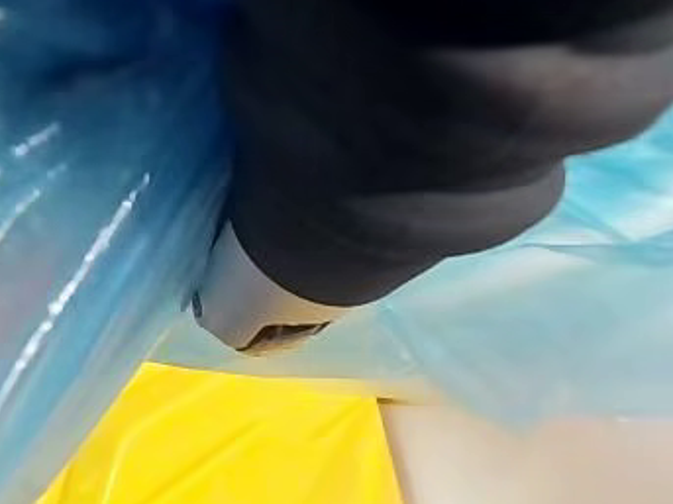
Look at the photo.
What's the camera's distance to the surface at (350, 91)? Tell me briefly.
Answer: Looks like 0.070 meters.
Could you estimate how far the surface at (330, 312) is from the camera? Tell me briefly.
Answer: 0.095 meters, roughly.
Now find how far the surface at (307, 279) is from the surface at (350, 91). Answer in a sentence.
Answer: I'd say 0.030 meters.
